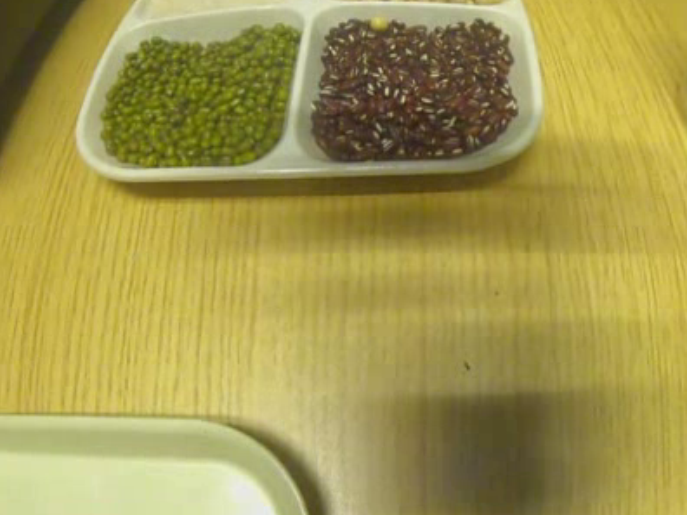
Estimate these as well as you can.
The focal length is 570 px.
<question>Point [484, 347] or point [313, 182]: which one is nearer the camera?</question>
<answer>point [484, 347]</answer>
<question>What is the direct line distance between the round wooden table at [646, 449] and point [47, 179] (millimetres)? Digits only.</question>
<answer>229</answer>
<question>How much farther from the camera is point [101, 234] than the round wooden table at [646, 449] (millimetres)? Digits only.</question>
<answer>45</answer>
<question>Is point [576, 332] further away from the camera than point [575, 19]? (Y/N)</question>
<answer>N</answer>
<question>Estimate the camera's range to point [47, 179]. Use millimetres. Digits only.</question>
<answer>192</answer>
